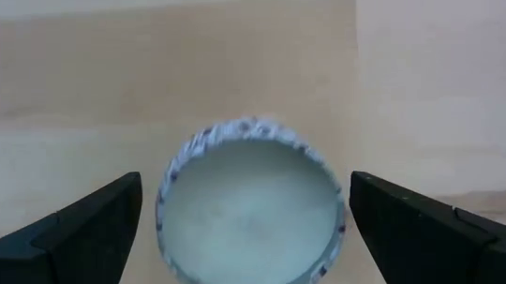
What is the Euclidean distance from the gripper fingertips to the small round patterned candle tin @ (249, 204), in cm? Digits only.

1.5

